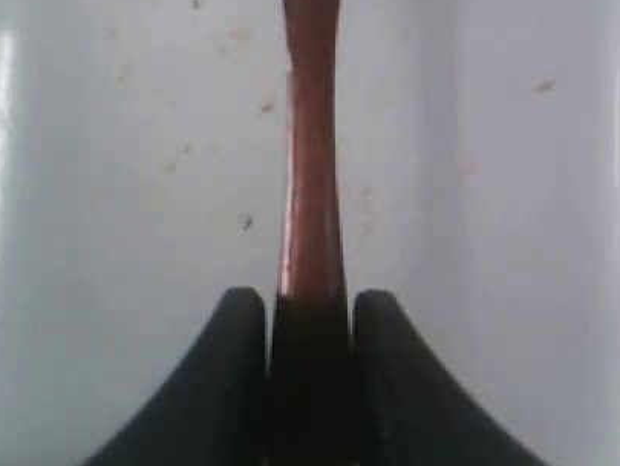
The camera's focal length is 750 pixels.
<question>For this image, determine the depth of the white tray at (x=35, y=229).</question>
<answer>The white tray at (x=35, y=229) is at a depth of 18.7 cm.</answer>
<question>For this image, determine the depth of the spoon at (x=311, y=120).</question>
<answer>The spoon at (x=311, y=120) is at a depth of 10.7 cm.</answer>
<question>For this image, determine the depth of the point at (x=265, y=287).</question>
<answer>The point at (x=265, y=287) is at a depth of 18.5 cm.</answer>
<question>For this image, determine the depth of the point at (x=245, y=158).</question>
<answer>The point at (x=245, y=158) is at a depth of 18.7 cm.</answer>
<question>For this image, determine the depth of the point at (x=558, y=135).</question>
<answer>The point at (x=558, y=135) is at a depth of 18.5 cm.</answer>
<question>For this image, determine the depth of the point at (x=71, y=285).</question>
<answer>The point at (x=71, y=285) is at a depth of 18.6 cm.</answer>
